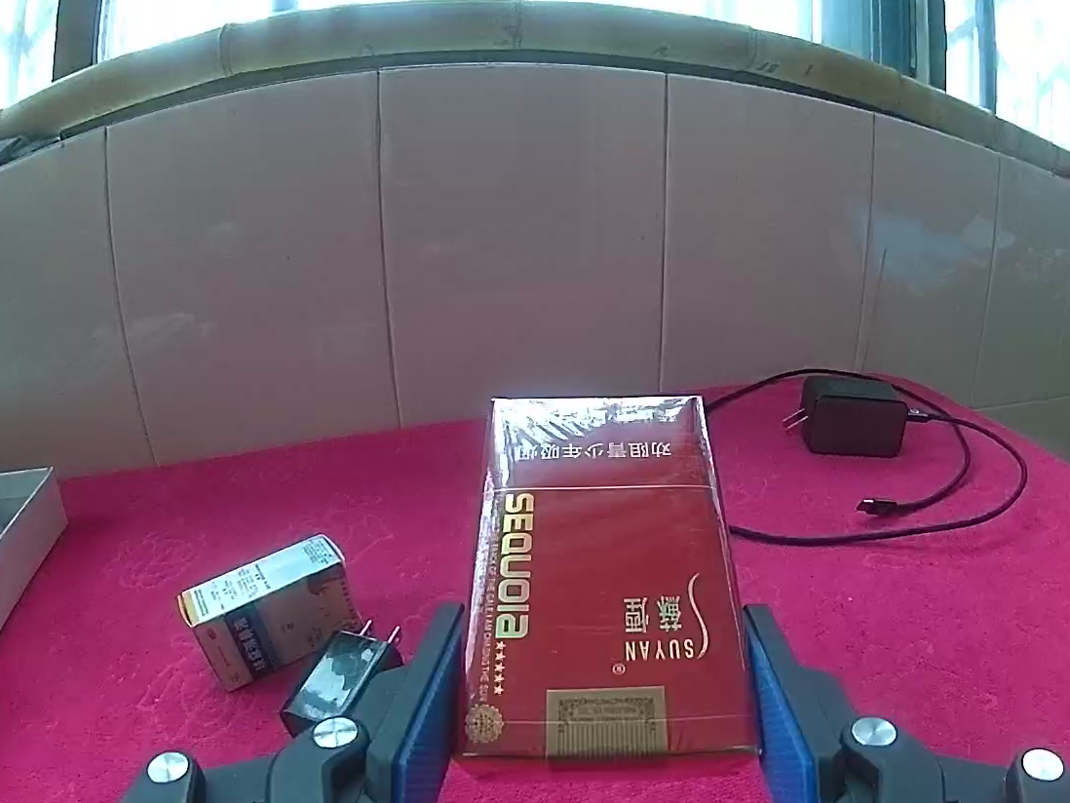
Across, is the red Sequoia cigarette pack @ (602, 645) bigger than 8 cm? Answer: No
depth of the red Sequoia cigarette pack @ (602, 645) Answer: About 10.1 cm.
